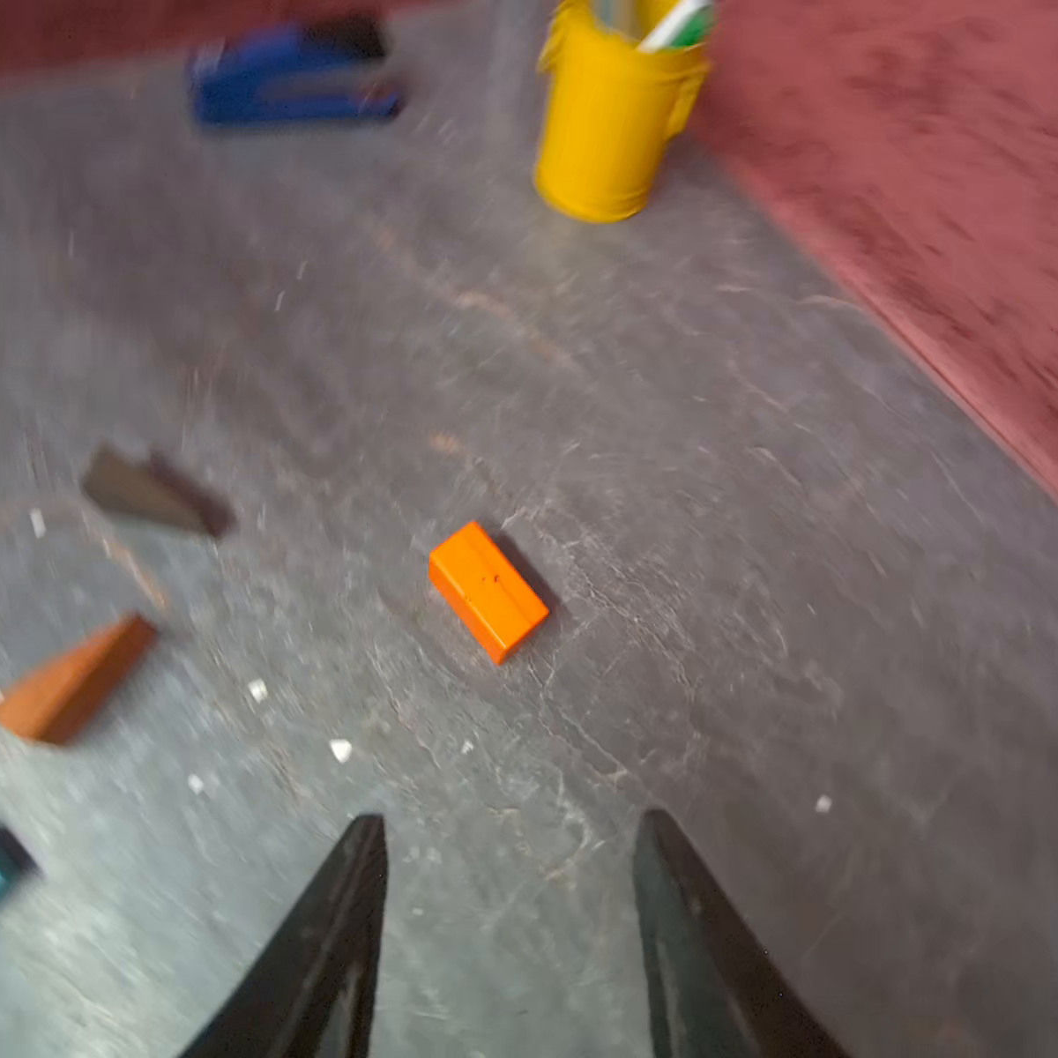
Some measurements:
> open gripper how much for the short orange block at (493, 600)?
About 1.4 inches, judging by the image.
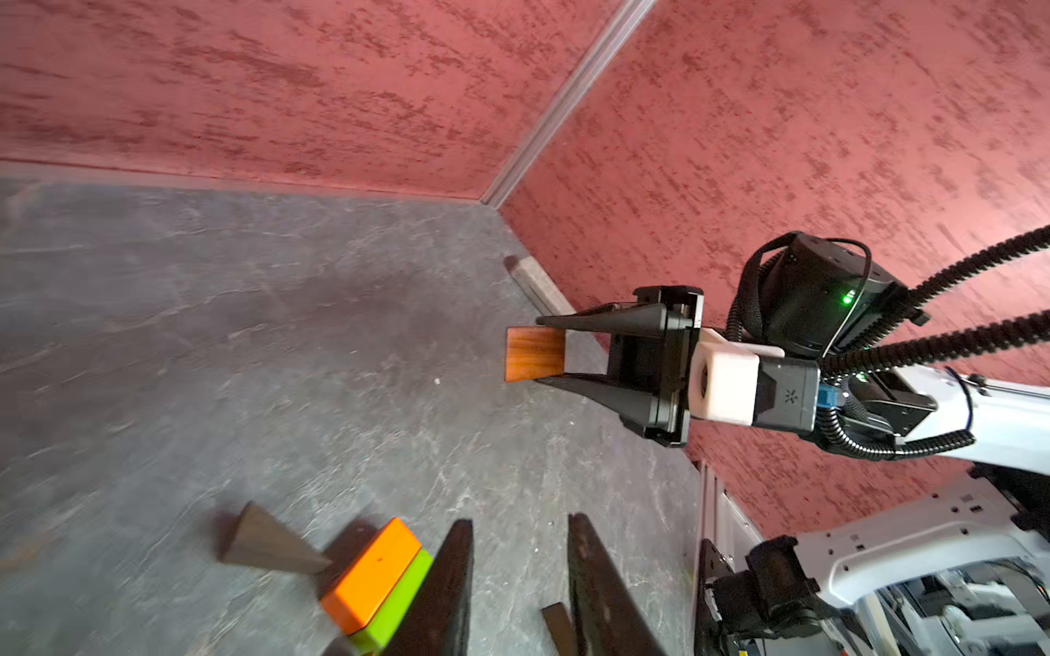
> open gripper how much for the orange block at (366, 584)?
About 1.2 inches, judging by the image.
